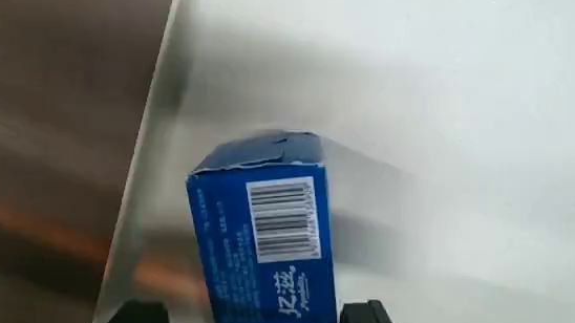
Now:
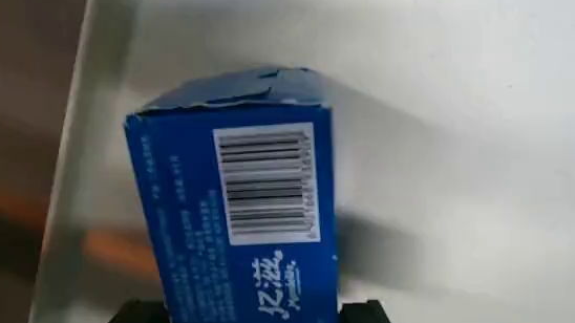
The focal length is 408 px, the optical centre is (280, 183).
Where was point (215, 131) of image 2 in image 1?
[247, 183]
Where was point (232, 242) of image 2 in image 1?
[259, 261]
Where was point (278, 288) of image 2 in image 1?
[293, 294]
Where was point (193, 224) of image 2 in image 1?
[232, 249]
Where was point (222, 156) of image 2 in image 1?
[252, 200]
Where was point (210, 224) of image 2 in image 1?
[243, 248]
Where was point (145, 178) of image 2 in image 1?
[199, 217]
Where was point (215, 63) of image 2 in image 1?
[241, 129]
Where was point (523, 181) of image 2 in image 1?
[480, 211]
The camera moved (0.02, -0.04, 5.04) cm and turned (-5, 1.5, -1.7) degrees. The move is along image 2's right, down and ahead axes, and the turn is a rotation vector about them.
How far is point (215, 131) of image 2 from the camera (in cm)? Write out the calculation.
In image 1: (247, 183)
Lens distortion: small
With the camera's turn undone = (247, 183) rotated by (5, -1.5, 1.7) degrees = (237, 146)
Disparity in x = 237 − 215 = 22 px
Pixels from centre = 237 − 280 = -43 px
Depth = (focal length × move right − pixels from centre × move ahead) / disparity = (408 × 0.02 − (-43) × 5.04) / 22 = (8.16 − (-216.72)) / 22 = 224.88 / 22 = 10.2 cm
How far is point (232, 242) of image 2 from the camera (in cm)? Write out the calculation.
In image 1: (259, 261)
Lens distortion: small
With the camera's turn undone = (259, 261) rotated by (5, -1.5, 1.7) degrees = (247, 224)
Disparity in y = 224 − 242 = -18 px
Pixels from centre = 224 − 183 = 41 px
Depth = (focal length × move down − pixels from centre × move ahead) / disparity = (408 × (-0.04) − 41 × 5.04) / (-18) = (-16.32 − 206.64) / (-18) = -222.96 / (-18) = 12.4 cm
